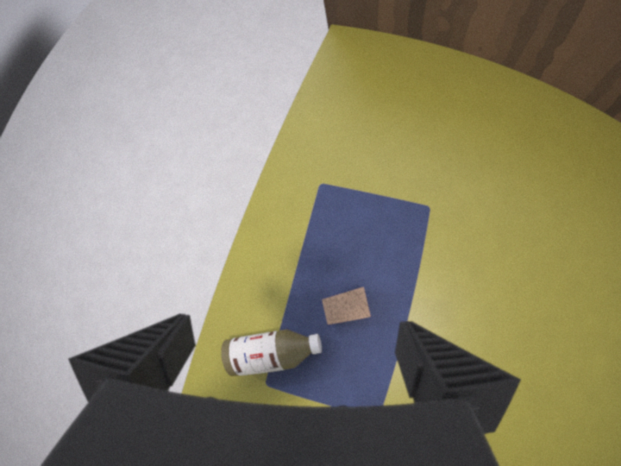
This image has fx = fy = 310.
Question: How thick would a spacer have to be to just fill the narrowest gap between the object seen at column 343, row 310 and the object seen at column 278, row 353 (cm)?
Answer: 3

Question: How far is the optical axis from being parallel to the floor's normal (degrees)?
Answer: 16

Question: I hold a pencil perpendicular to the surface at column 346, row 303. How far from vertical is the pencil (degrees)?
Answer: 49

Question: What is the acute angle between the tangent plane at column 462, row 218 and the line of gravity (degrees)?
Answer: 90

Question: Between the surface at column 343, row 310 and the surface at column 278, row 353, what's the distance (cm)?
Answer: 12

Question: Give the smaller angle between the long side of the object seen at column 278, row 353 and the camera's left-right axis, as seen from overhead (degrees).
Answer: 12

